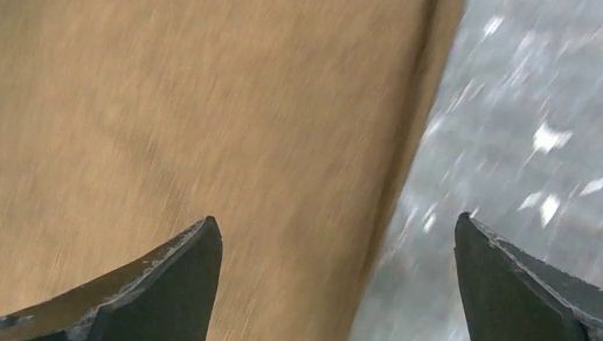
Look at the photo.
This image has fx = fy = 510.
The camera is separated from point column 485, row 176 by 179 mm.
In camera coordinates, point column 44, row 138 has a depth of 243 mm.
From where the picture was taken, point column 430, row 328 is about 183 mm away.
